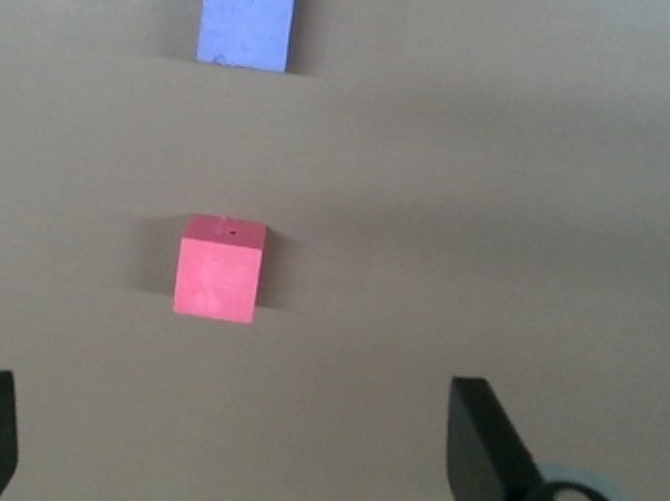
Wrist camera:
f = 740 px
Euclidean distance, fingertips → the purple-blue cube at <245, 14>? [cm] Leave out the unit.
36.9
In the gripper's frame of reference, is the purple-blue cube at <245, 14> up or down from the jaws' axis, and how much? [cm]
11.8 up
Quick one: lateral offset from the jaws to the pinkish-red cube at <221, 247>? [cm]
3.3 to the left
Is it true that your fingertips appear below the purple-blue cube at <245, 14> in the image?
yes
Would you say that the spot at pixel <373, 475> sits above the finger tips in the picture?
no
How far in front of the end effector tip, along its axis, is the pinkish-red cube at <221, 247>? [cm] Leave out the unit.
36.9
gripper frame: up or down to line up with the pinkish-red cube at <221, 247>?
down
